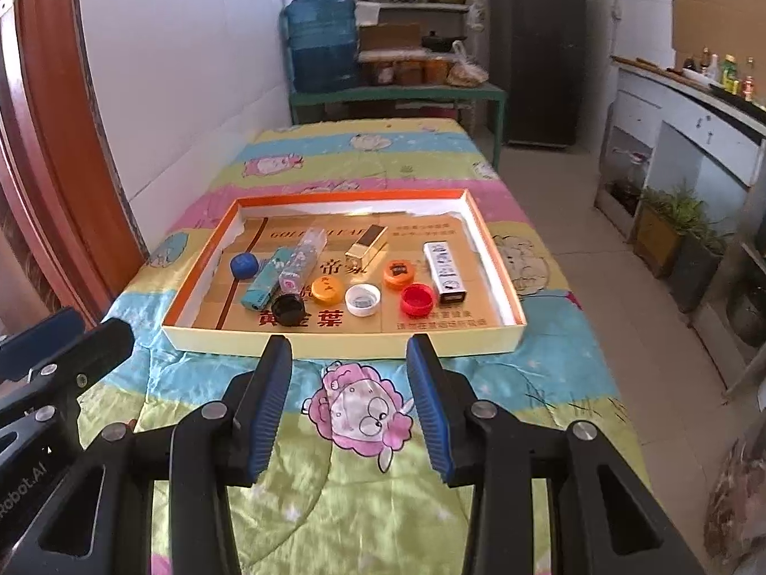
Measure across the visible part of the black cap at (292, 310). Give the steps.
Real size ≈ 3.2 cm
Edge pixels: (270, 310), (305, 310)
Apparent size = 305 - 270 = 35 px
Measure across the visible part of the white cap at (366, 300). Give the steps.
Real size ≈ 3.2 cm
Edge pixels: (344, 300), (380, 300)
Apparent size = 380 - 344 = 36 px
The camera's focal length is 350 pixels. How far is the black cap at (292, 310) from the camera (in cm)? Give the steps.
Depth = focal length · real size / apparent size = 350 · 3.2 / 35 = 32.0 cm
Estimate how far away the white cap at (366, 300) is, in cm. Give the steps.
Depth = focal length · real size / apparent size = 350 · 3.2 / 36 = 31.1 cm
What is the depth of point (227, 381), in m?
0.25
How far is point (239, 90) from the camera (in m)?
0.72
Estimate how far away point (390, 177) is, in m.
0.53
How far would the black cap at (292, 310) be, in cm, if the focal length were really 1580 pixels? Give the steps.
Depth = focal length · real size / apparent size = 1580 · 3.2 / 35 = 144.5 cm
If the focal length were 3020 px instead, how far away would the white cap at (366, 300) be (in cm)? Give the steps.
Depth = focal length · real size / apparent size = 3020 · 3.2 / 36 = 268.4 cm
